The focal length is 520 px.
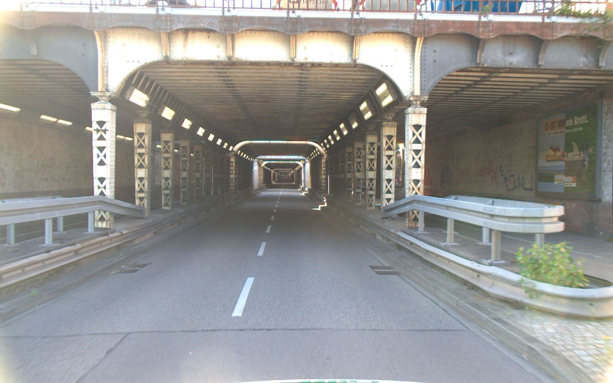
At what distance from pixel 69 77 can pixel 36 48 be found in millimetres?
2731

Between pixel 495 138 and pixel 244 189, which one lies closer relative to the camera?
pixel 495 138

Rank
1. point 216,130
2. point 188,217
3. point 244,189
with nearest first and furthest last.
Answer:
point 188,217, point 216,130, point 244,189

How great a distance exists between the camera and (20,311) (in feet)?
22.6

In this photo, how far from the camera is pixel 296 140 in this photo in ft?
133

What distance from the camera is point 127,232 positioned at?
41.5ft

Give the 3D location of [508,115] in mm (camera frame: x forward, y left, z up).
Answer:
(21740, -8301, 2920)

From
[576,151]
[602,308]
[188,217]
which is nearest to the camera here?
[602,308]

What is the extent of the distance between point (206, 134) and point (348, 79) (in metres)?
13.5

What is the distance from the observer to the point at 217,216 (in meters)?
26.4

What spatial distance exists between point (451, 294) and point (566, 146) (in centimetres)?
1189

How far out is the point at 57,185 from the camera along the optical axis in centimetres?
2399

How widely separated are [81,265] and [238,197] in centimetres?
3258

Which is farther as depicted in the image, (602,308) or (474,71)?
(474,71)

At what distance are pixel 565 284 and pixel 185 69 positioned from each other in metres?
10.9

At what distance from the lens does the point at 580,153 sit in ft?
53.4

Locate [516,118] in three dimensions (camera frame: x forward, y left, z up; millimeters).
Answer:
(20981, -8342, 2703)

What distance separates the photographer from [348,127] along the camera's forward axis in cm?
2436

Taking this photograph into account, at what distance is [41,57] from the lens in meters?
12.6

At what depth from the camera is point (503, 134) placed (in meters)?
22.4

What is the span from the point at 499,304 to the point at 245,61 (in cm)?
874

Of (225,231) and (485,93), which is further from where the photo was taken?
(225,231)

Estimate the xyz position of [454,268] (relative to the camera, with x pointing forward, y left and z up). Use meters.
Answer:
(8.43, -2.34, -1.24)
